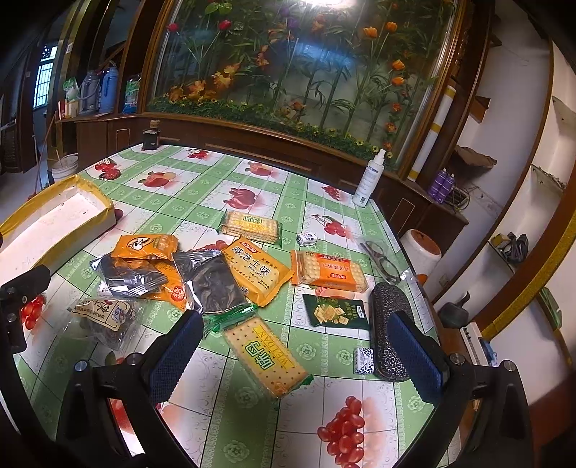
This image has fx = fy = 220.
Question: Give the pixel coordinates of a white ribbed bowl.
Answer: No white ribbed bowl visible

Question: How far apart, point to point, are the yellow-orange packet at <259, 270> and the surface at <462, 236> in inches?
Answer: 63.4 inches

